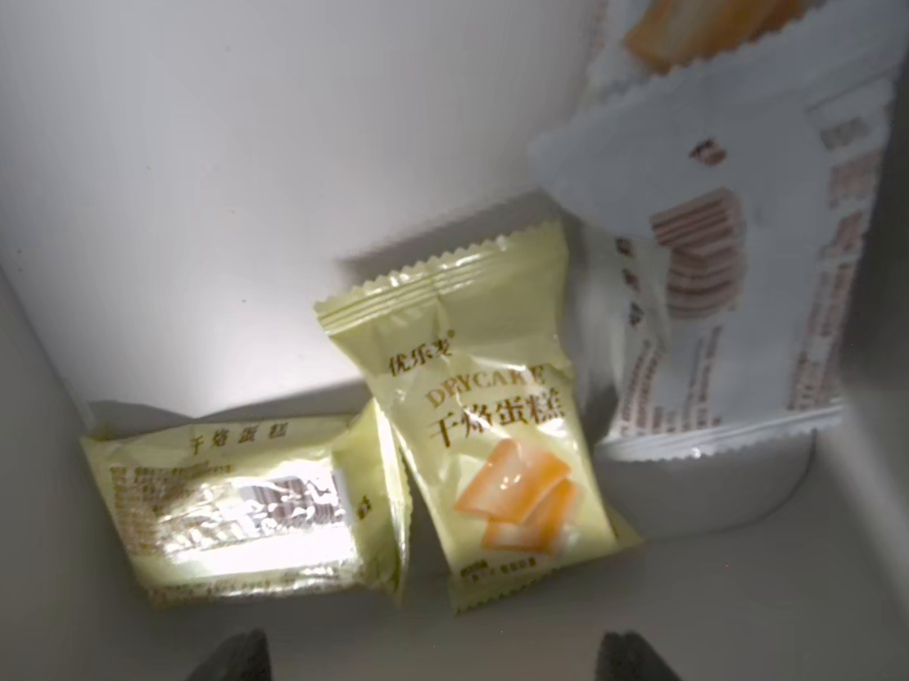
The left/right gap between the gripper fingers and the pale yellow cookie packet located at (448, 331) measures 0.1 centimeters to the right.
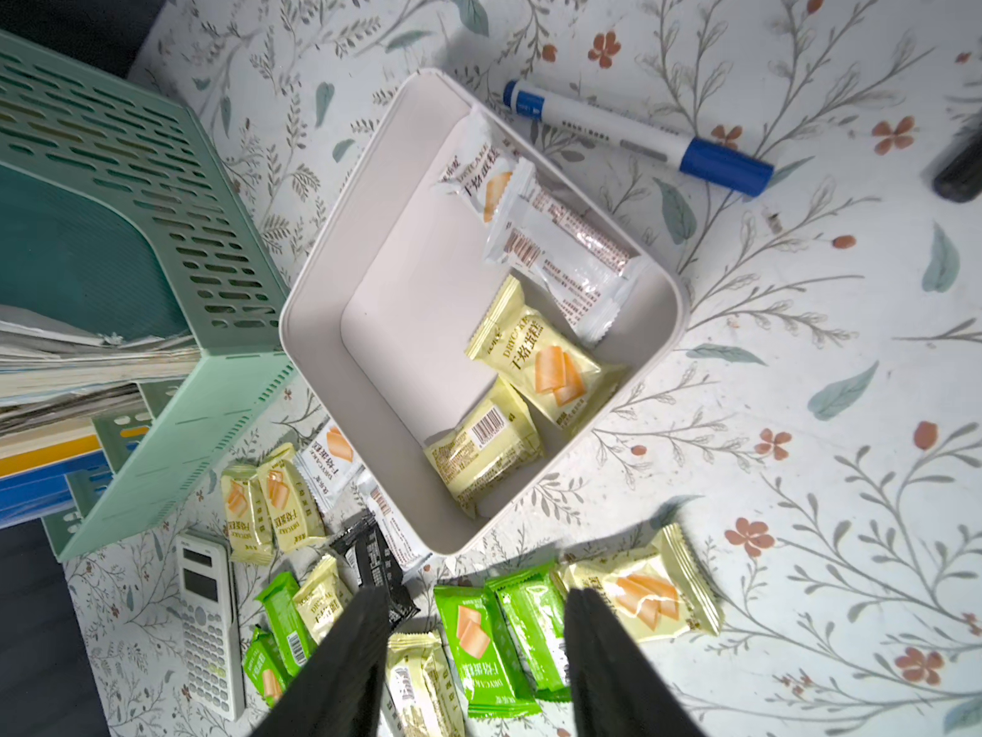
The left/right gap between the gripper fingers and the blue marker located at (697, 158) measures 10.1 centimeters to the right.
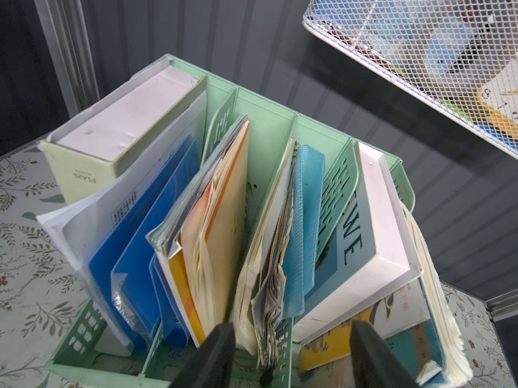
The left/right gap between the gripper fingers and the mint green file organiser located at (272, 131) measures 2.2 centimeters to the left.
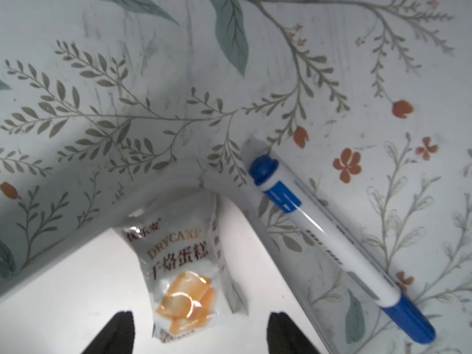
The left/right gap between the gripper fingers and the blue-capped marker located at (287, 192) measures 3.9 centimeters to the right.
